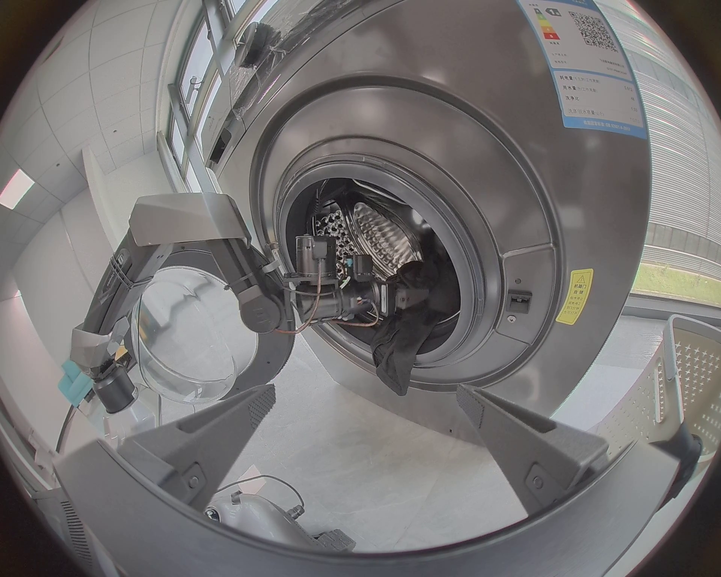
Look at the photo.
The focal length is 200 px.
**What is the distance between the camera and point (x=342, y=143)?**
Somewhere near 6.2in.

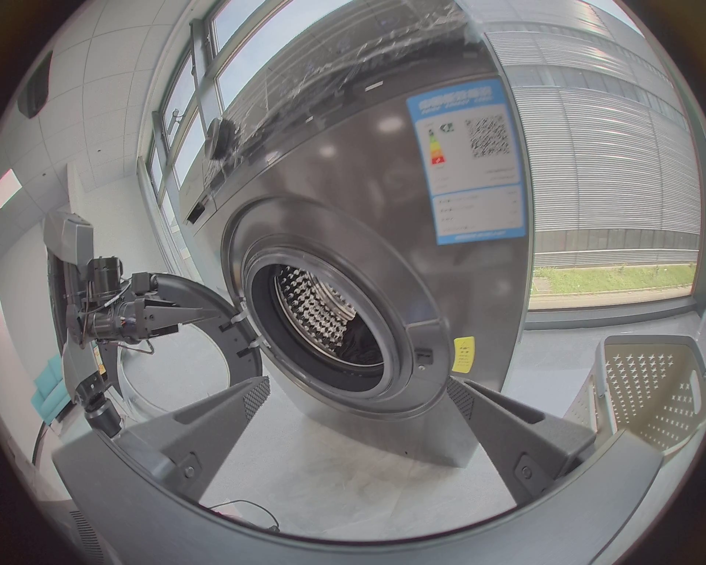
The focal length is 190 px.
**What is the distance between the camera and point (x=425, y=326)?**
Somewhere near 7.5in.

